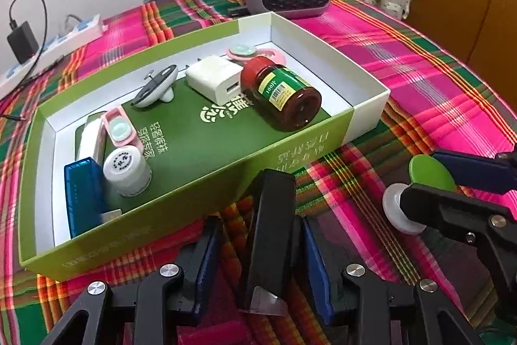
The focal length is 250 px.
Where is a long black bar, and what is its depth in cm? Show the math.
Pixel: (271, 231)
Edge pixels: (247, 240), (292, 246)
Span in the image = √((292 - 247)² + (246 - 240)²) = 45 px
Physical span ≈ 1.9 cm
Depth = focal length · physical span / span in the image = 250 · 1.9 / 45 = 10.6 cm
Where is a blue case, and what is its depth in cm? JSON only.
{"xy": [85, 195], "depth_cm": 11.5}
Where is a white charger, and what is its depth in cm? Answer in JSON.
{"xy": [214, 78], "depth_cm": 17.1}
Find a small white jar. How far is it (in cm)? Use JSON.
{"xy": [127, 169], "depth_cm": 12.7}
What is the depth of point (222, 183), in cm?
11.4
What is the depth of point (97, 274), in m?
0.109
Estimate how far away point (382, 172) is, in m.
0.145
